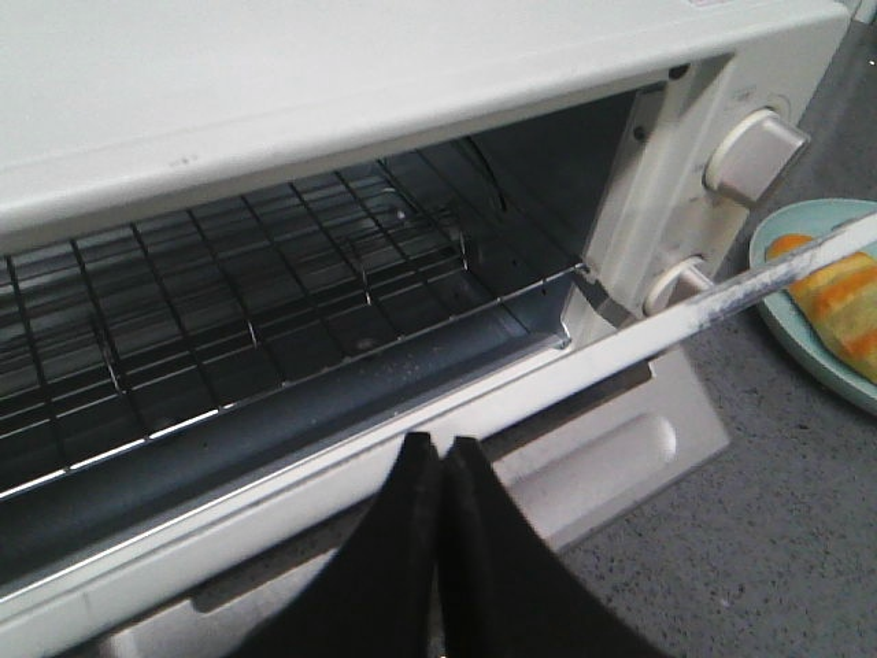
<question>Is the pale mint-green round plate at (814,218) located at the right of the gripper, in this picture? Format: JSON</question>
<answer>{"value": true}</answer>
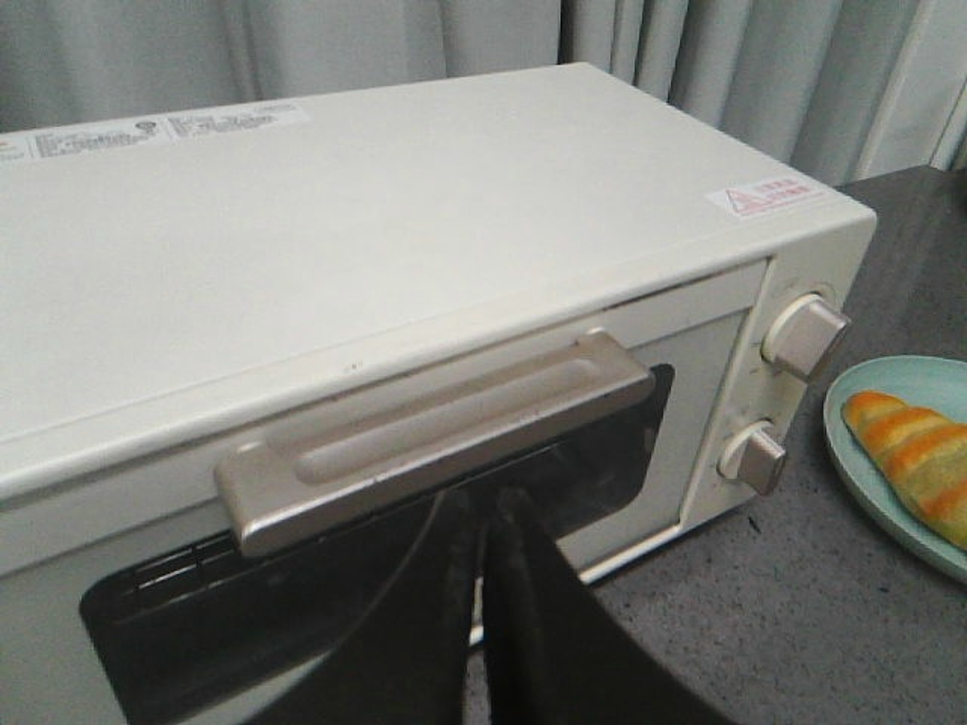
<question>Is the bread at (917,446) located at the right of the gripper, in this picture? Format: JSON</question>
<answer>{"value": true}</answer>
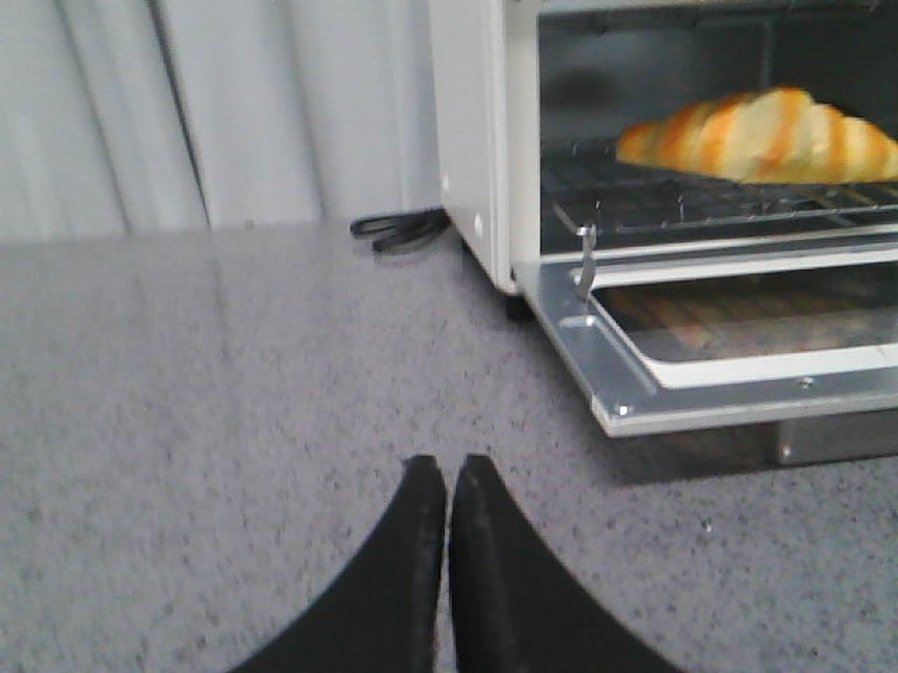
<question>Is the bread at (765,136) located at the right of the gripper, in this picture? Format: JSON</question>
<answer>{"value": true}</answer>
